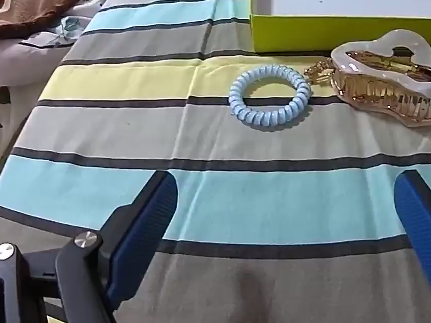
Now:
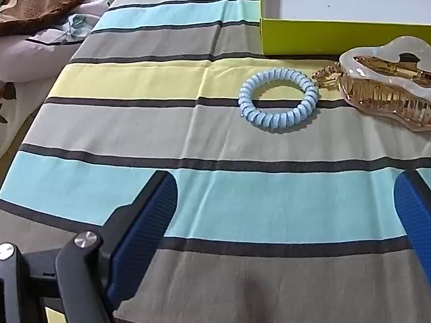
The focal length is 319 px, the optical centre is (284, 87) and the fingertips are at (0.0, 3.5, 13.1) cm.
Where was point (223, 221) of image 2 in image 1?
[215, 222]
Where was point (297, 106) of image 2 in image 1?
[289, 103]
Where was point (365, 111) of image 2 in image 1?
[358, 107]
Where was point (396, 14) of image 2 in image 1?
[389, 8]
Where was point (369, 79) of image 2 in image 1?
[362, 74]
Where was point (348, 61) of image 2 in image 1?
[341, 57]
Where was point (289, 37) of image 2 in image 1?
[281, 34]
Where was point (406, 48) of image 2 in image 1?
[400, 42]
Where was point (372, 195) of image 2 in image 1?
[367, 193]
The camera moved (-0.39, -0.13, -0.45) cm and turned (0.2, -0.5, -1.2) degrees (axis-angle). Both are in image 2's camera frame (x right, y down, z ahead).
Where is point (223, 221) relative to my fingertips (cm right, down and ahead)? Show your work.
Match in image 1: (215, 222)
Lens distortion: too large to triangulate
Depth ≈ 15.6 cm
Right of the camera ≈ -3.2 cm
Down from the camera ≈ 7.1 cm
Offset = (right, down, depth) − fingertips = (-3.2, 7.1, 15.6) − (0.0, 3.5, 13.1) = (-3.2, 3.6, 2.5) cm
Between the fingers? no
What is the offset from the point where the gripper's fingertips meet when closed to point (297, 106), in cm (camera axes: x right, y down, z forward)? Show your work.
Match in image 1: (289, 103)
Lens distortion: small
Corrected for the turn = (289, 103) rotated by (-0.2, 0.5, 1.2) degrees = (291, 104)
Disparity in x = 291 − 297 = -6 px, too small to triangulate
Depth ≈ 20.9 cm
Right of the camera = (x − centre x) × depth ÷ focal length = (297 − 284) × 20.9 ÷ 319 = 0.9 cm
Down from the camera = (y − centre y) × depth ÷ focal length = (106 − 87) × 20.9 ÷ 319 = 1.2 cm
Offset = (right, down, depth) − fingertips = (0.9, 1.2, 20.9) − (0.0, 3.5, 13.1) = (0.9, -2.3, 7.8) cm
Between the fingers? no
